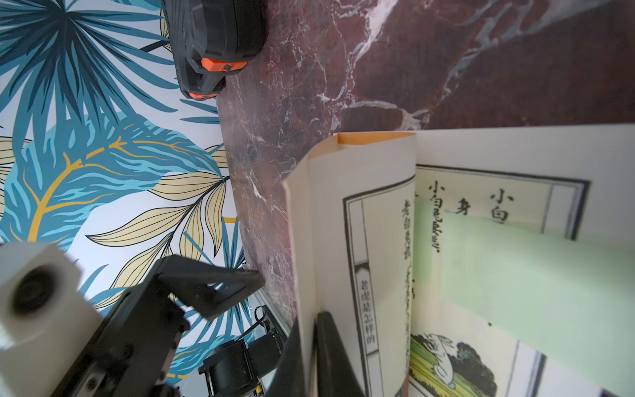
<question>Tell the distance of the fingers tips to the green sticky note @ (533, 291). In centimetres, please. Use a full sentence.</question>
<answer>Measured from the fingertips, the green sticky note @ (533, 291) is 9.2 centimetres away.</answer>
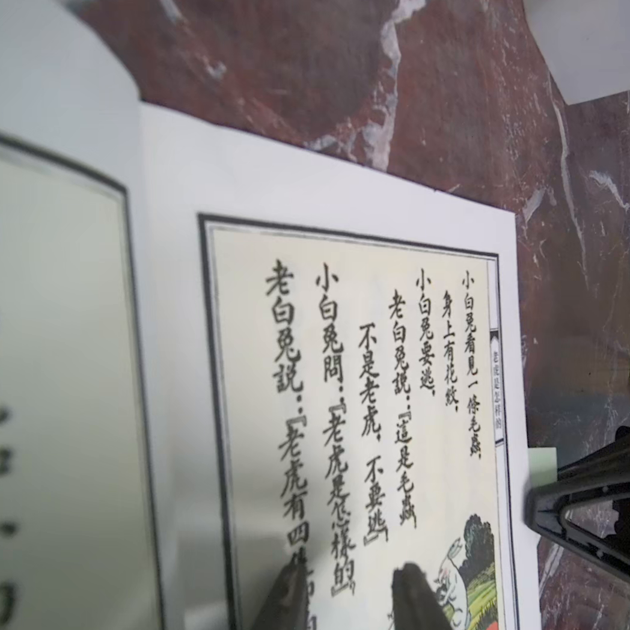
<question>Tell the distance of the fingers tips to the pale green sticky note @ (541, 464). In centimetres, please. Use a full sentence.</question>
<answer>Measured from the fingertips, the pale green sticky note @ (541, 464) is 13.7 centimetres away.</answer>
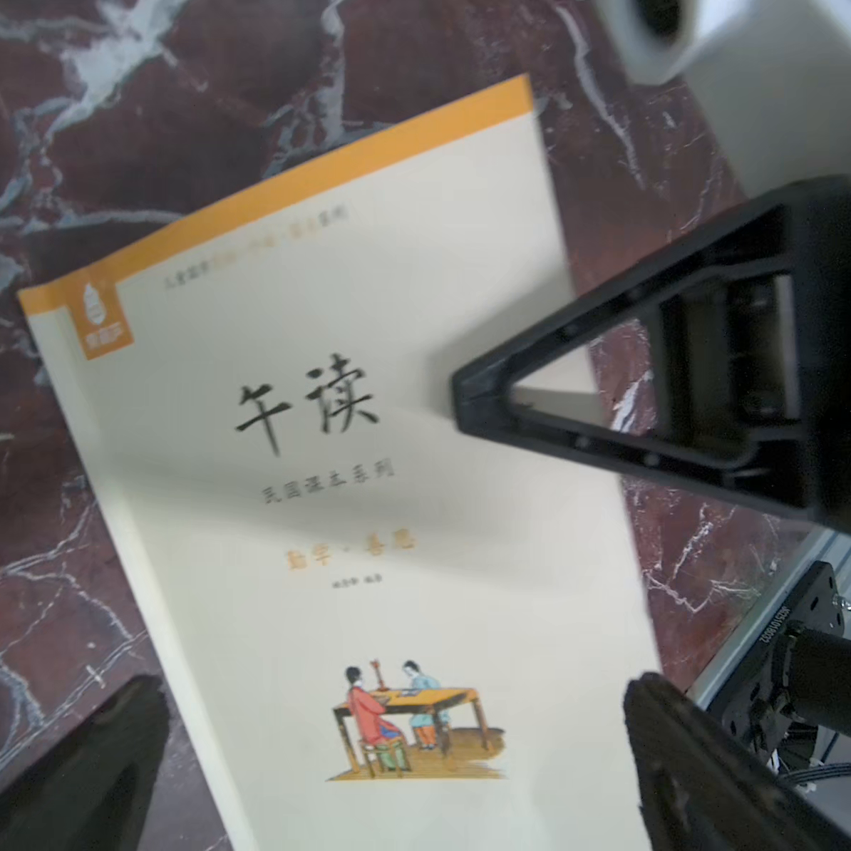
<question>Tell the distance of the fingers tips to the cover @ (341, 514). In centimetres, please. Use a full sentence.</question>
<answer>Measured from the fingertips, the cover @ (341, 514) is 5.6 centimetres away.</answer>
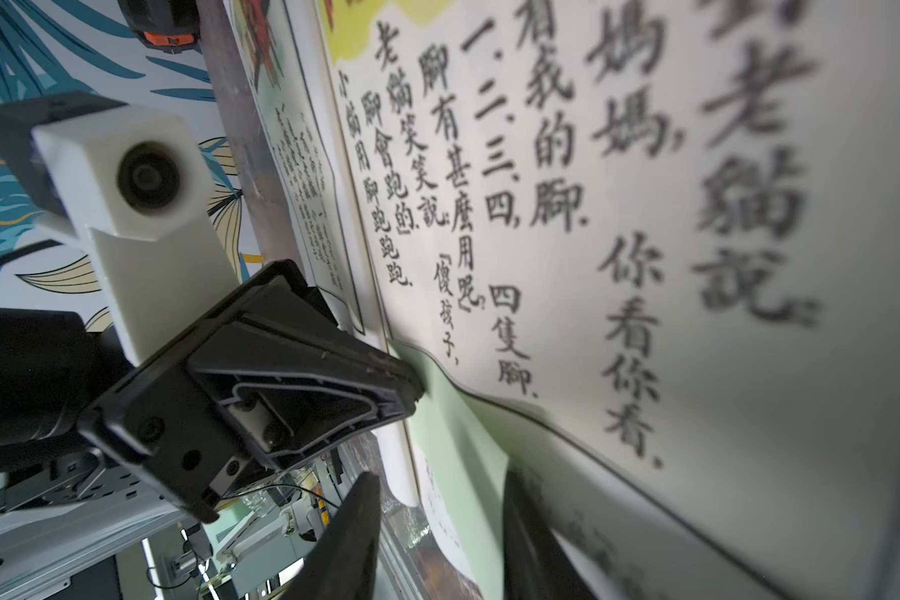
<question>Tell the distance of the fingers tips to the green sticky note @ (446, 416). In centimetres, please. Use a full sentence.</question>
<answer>Measured from the fingertips, the green sticky note @ (446, 416) is 2.1 centimetres away.</answer>
